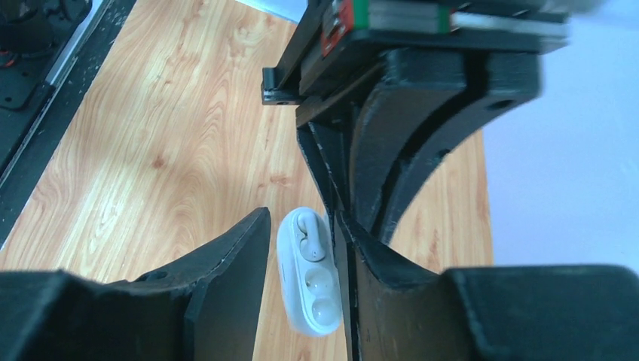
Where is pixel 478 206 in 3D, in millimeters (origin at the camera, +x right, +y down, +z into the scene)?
(314, 54, 624)

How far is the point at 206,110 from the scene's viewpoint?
19.23 inches

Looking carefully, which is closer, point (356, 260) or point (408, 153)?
point (356, 260)

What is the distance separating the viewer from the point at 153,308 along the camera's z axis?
4.9cm

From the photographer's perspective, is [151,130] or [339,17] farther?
[151,130]

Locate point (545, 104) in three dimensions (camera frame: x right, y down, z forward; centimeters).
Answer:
(41.6, -13.5, 58.0)

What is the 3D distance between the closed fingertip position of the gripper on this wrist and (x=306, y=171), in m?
0.37

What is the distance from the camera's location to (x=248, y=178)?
0.47 m

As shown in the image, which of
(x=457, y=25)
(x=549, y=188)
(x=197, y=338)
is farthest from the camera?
(x=549, y=188)

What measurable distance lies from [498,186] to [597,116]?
0.630 feet

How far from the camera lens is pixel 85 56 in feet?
1.49

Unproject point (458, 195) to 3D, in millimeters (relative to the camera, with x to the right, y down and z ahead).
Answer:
(272, 32, 616)

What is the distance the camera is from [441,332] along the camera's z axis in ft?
0.12

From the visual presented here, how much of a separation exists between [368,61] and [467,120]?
4.0cm

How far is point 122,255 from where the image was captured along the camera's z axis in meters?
0.38

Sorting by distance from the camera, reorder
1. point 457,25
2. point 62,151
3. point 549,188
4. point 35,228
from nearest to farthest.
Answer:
point 457,25
point 35,228
point 62,151
point 549,188

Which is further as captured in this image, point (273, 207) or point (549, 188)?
point (549, 188)

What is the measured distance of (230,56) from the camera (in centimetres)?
53.9

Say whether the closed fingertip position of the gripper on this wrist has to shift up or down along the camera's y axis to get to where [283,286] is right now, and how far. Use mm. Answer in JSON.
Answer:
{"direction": "down", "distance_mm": 39}

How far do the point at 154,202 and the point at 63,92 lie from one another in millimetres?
194

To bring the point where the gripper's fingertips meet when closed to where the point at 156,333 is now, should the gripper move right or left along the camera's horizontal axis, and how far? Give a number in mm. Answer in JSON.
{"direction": "left", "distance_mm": 21}

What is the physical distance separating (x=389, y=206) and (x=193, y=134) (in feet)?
1.30

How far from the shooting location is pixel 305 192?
501 millimetres

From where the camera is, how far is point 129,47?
0.48 m

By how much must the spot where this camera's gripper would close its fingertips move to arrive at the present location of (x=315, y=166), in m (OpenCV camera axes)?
(0.005, -0.024, 0.019)

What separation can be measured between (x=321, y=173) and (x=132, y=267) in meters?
0.33

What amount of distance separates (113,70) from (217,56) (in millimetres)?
154
